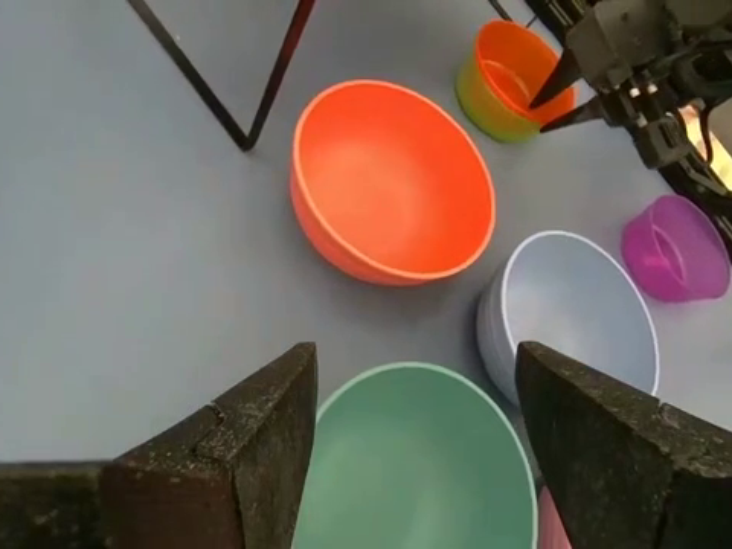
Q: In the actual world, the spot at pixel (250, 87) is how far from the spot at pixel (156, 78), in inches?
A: 2.7 in.
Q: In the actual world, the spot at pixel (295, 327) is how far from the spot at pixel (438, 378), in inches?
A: 4.2 in.
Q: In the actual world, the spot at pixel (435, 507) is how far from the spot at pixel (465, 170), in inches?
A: 9.4 in.
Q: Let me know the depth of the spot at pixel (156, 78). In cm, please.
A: 36.3 cm.
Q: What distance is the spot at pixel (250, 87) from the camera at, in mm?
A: 394 mm.
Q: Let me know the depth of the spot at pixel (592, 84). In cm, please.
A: 36.8 cm.
